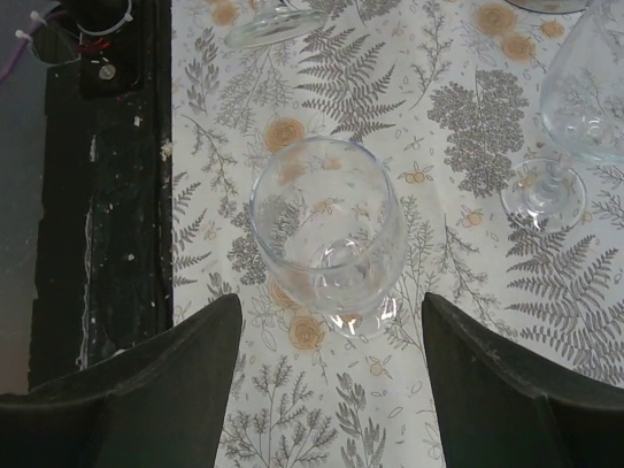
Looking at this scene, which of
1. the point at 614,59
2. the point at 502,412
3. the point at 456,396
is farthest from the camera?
the point at 614,59

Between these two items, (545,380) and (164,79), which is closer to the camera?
(545,380)

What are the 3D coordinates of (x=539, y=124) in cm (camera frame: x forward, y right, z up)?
(39.4, 20.4, 9.8)

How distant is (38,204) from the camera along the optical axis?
0.465m

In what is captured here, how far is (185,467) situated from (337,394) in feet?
0.887

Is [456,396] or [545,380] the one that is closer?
[545,380]

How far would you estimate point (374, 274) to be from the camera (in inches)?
8.13

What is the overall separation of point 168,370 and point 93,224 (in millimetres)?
404

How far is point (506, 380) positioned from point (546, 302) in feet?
1.007

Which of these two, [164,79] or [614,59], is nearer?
[614,59]

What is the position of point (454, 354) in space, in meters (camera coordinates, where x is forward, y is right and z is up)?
(0.106, 0.034, -0.029)

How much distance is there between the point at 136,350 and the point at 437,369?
7.8cm

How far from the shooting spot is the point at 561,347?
330mm

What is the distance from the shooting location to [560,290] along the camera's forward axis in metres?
0.344

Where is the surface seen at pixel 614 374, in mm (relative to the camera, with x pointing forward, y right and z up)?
(317, 224, -104)

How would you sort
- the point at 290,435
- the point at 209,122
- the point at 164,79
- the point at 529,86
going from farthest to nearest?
the point at 164,79 > the point at 209,122 > the point at 529,86 > the point at 290,435

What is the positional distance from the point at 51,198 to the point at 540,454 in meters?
0.503

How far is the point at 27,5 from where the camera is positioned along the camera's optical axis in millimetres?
569

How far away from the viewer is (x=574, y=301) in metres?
0.340

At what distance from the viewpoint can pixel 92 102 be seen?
49.7cm

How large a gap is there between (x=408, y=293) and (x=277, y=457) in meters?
0.163

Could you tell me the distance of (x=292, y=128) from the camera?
43.9 centimetres

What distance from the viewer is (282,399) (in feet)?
1.169
